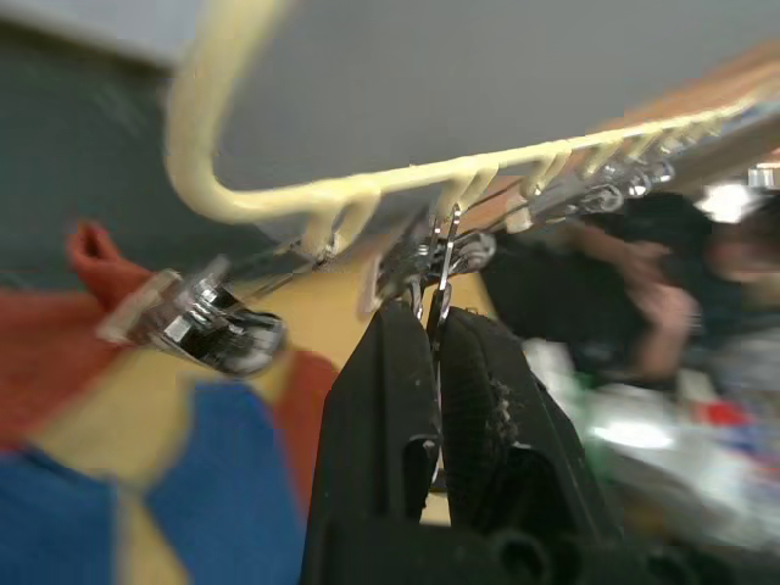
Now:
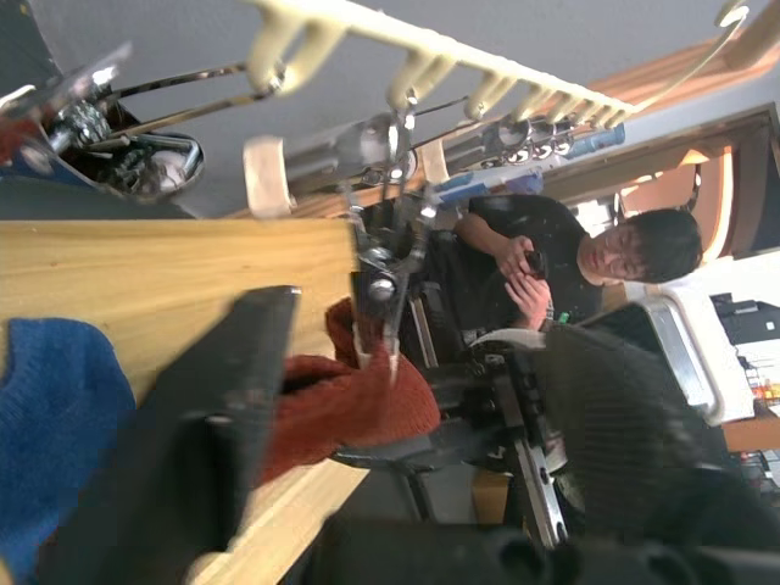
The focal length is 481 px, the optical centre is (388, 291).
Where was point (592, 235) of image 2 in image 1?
[724, 219]
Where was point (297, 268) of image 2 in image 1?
hidden
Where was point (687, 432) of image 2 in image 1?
on the gripper
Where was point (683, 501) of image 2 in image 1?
on the gripper
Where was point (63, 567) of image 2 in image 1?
on the gripper
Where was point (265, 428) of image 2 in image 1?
on the gripper
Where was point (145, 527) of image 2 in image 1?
on the gripper
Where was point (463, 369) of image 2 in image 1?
moved
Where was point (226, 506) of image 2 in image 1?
on the gripper
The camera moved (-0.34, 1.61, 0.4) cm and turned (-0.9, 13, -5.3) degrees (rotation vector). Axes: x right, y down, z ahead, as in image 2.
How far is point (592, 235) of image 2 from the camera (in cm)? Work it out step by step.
Match in image 1: (724, 219)
Lens distortion: small
Corrected for the turn = (724, 219) rotated by (0.9, -13, 5.3) degrees = (587, 243)
Shift in y = 243 - 235 = 8 px, too small to triangulate
Depth ~ 109.5 cm
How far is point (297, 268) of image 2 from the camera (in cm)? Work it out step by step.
Match in image 1: hidden, so can't triangulate
Depth ~ 50.6 cm
